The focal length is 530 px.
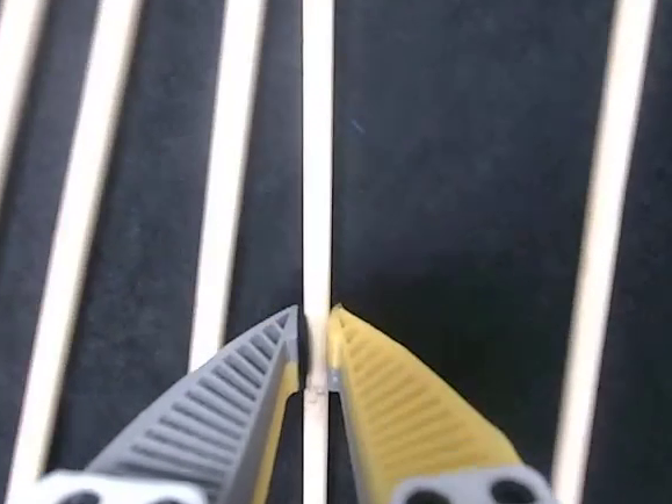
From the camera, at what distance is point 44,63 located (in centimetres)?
13.4

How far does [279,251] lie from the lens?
145 millimetres

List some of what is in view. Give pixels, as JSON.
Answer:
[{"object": "chopstick", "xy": [317, 144]}]

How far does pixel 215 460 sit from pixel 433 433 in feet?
0.120

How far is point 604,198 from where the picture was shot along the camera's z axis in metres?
0.136

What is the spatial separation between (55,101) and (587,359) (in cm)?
15.6

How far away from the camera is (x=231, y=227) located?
0.143 meters

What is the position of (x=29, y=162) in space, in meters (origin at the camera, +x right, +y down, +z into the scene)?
(-0.082, -0.024, 0.141)

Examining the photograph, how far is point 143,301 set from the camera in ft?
0.491

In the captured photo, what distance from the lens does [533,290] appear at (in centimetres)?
14.3

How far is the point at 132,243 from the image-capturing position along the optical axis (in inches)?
5.71

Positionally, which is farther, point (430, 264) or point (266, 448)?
point (430, 264)

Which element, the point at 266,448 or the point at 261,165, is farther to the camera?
the point at 261,165

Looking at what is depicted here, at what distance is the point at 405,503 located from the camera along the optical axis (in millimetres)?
74

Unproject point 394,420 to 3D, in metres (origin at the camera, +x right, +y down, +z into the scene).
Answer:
(0.010, 0.030, 0.095)

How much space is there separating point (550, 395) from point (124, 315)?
122mm

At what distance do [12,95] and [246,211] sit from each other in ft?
0.219
